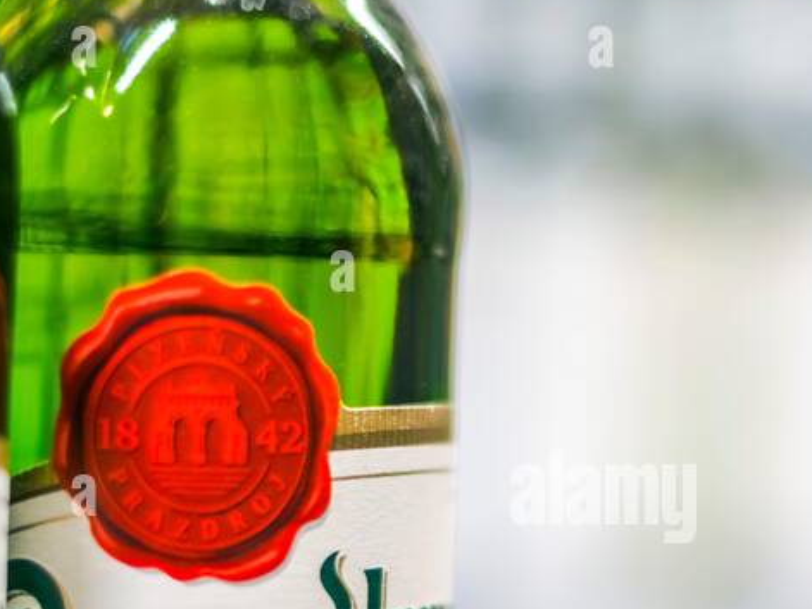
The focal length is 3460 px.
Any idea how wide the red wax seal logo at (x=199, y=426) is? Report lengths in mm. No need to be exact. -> 40 millimeters.
